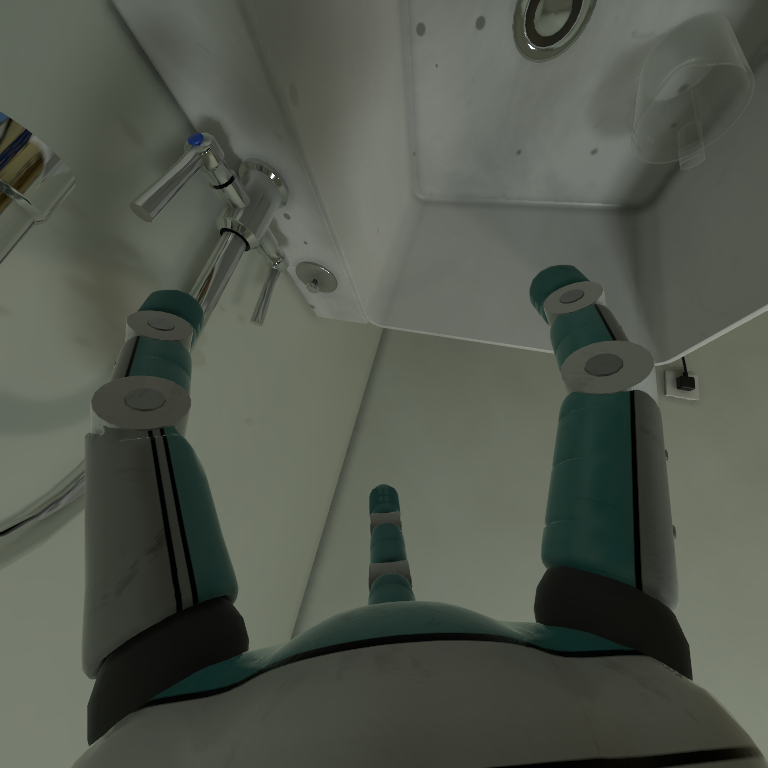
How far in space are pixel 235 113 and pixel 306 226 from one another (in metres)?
0.12

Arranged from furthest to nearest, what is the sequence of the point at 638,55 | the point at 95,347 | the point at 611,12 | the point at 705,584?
1. the point at 705,584
2. the point at 638,55
3. the point at 611,12
4. the point at 95,347

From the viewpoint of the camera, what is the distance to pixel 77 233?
222mm

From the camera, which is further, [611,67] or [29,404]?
[611,67]

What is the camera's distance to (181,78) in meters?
0.25

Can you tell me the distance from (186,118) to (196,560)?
405mm

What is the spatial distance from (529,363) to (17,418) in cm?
107.5

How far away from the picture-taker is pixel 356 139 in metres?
0.36

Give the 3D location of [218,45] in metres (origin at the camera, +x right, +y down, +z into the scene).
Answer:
(-0.125, -0.256, 0.219)

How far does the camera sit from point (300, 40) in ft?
0.79

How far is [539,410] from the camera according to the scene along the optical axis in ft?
3.00

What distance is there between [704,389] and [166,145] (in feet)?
4.33

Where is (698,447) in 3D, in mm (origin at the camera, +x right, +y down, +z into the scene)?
(881, 178, 813)

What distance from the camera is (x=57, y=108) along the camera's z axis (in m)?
0.20

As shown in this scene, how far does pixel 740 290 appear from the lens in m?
0.33

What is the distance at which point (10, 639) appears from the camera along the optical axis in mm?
230

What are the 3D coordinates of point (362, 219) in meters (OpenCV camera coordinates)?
(-0.031, -0.241, 0.425)

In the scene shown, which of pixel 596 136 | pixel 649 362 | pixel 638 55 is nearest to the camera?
pixel 649 362

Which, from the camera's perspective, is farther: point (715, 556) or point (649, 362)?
point (715, 556)

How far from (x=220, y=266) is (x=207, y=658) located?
0.31m

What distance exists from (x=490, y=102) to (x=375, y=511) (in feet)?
1.99

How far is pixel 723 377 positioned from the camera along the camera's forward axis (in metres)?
0.86

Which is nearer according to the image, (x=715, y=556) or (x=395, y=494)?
(x=395, y=494)
